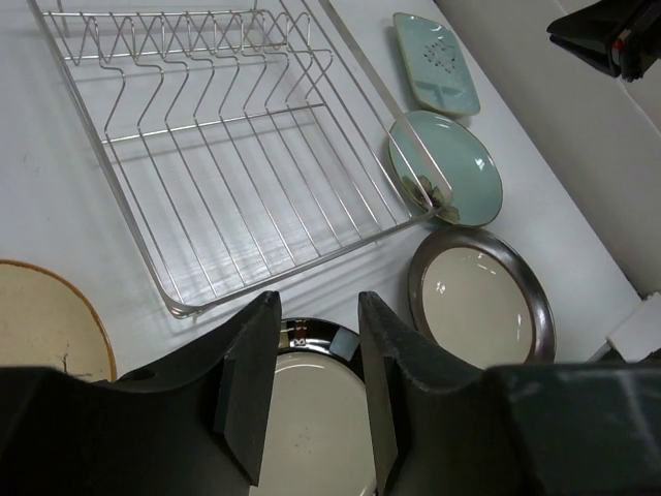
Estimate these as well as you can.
Left/right offset of the rack at (238, 134) with respect to the end effector?
(a) 108 mm to the right (b) 108 mm to the left
b

How much more forward travel do the fingers need to be level with the tan plate at (52, 328)?
(a) 78 mm (b) 39 mm
a

How far left/right must the TCP travel to sit in line with the tan plate at (52, 328)?
(a) 225 mm to the right (b) 225 mm to the left
b

Give me the depth of the rack at (238, 134).
(a) 488 mm (b) 298 mm
a

